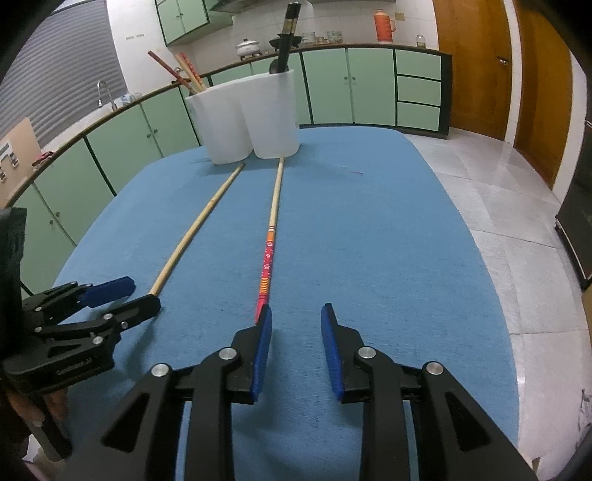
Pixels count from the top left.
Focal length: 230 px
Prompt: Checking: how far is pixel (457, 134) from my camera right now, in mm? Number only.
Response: 1568

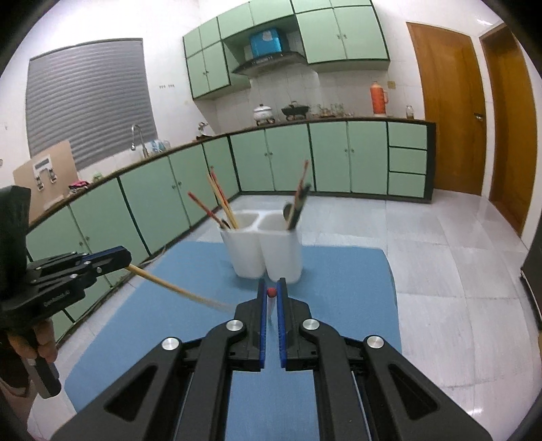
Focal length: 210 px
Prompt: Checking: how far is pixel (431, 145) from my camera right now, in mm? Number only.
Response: 1301

